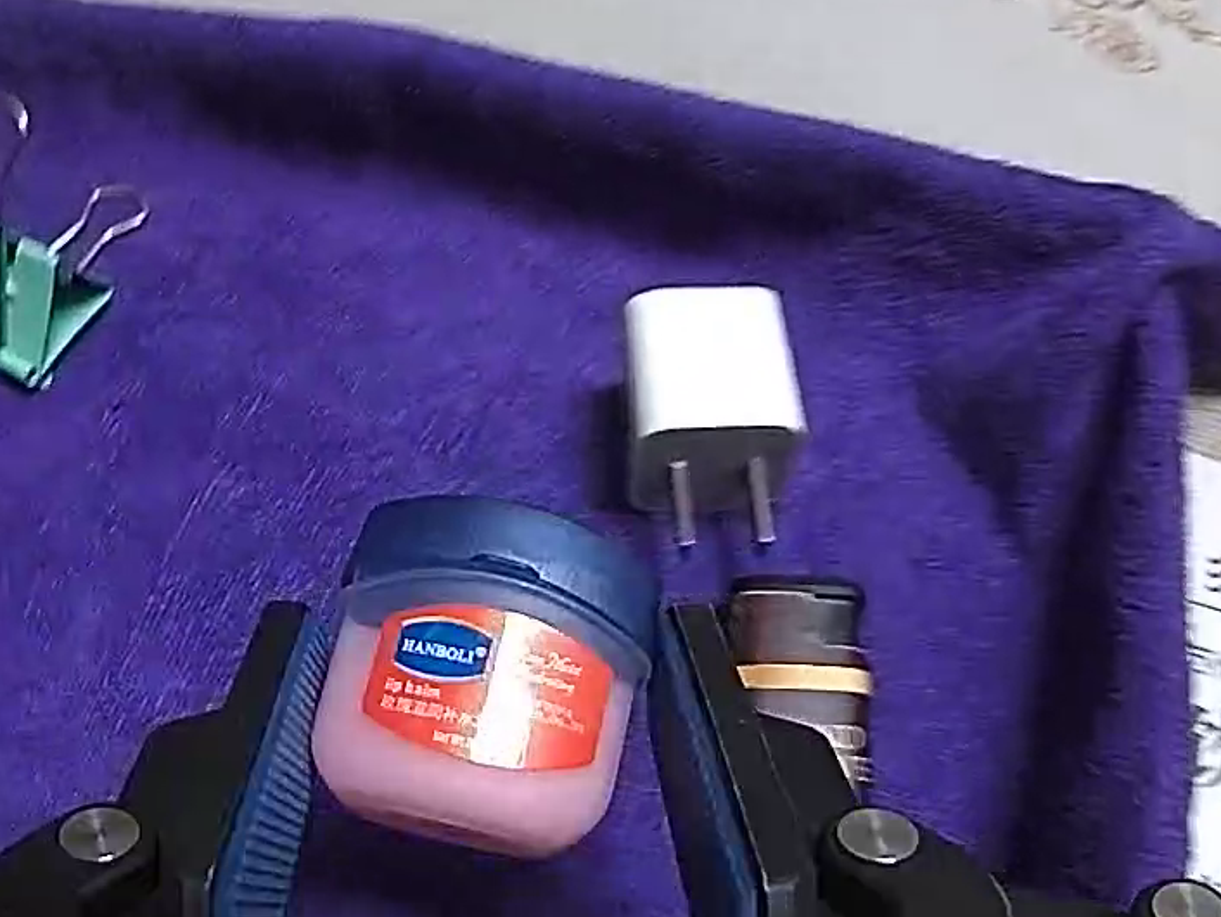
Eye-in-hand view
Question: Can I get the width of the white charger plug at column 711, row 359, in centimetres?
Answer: I'd say 2.7 cm.

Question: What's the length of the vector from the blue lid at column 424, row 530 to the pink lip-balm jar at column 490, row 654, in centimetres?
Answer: roughly 1.6 cm

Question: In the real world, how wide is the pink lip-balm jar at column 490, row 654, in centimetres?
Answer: I'd estimate 3.3 cm.

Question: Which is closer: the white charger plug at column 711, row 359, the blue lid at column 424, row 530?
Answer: Looks like the blue lid.

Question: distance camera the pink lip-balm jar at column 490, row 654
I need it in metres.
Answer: I'd estimate 0.107 m.

